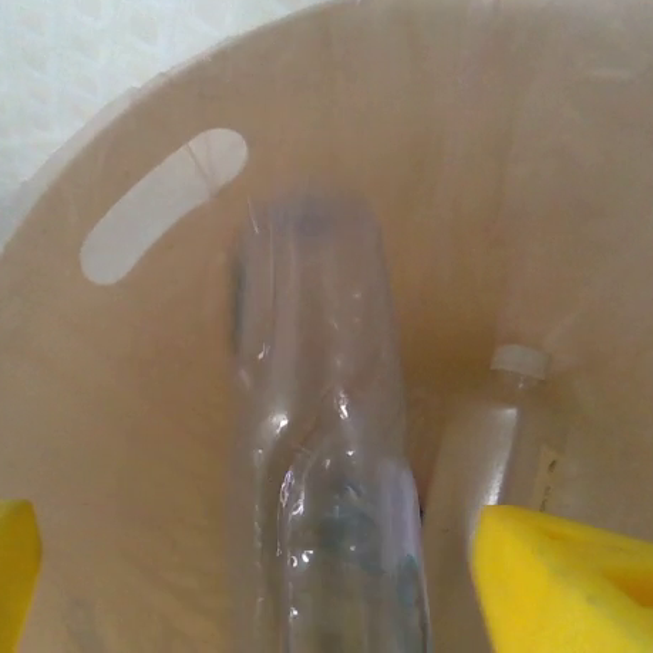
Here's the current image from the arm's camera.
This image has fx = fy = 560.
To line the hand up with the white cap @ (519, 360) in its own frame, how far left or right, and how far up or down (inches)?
6.1 in to the right, then 3.5 in down.
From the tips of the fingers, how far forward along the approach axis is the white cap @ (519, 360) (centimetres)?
~21.9 cm.
